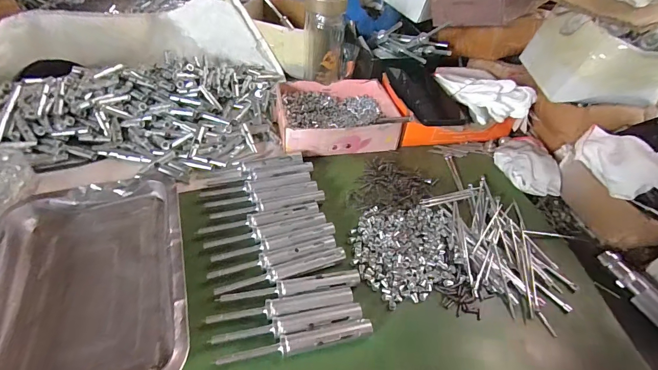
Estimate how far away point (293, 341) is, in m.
0.31
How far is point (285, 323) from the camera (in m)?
0.33
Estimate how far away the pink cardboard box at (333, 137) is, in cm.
54.7
